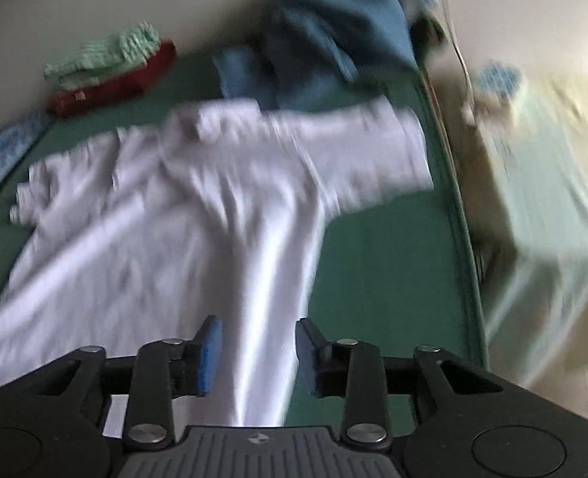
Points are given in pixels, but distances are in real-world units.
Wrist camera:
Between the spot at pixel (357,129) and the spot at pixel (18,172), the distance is twenty-six inches.
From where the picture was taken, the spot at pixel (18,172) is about twenty-four inches away.
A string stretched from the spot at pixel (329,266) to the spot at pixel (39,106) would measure forty-two inches.
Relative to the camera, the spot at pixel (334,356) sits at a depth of four inches.
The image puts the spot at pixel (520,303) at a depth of nineteen inches.
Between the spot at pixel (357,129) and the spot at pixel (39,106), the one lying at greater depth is the spot at pixel (39,106).
